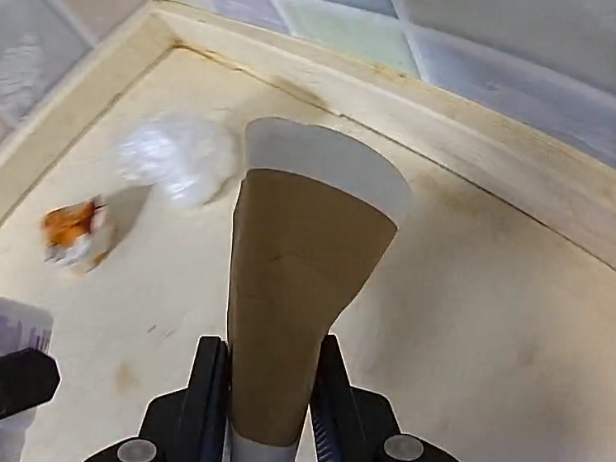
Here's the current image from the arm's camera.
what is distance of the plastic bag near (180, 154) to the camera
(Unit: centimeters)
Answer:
26.6 centimeters, roughly.
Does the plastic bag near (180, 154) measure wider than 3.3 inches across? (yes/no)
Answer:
No.
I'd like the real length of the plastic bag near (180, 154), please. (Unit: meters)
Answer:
I'd put the plastic bag near (180, 154) at 0.062 meters.
